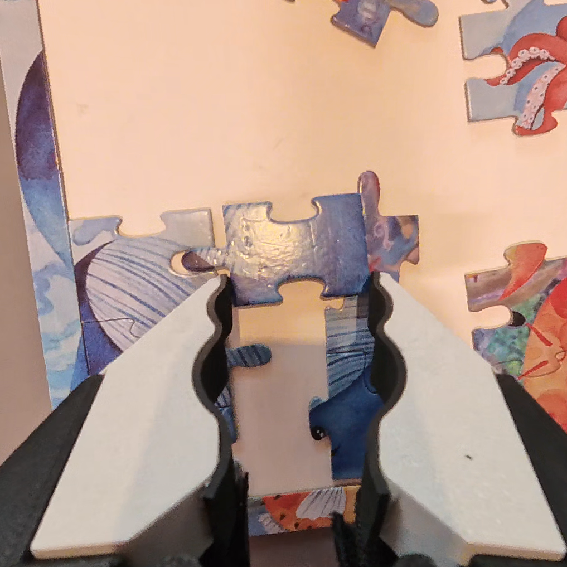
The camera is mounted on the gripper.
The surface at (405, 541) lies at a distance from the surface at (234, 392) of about 3.9 inches.
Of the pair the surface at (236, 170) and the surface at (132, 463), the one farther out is the surface at (236, 170).
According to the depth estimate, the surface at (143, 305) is 6.1 inches from the camera.
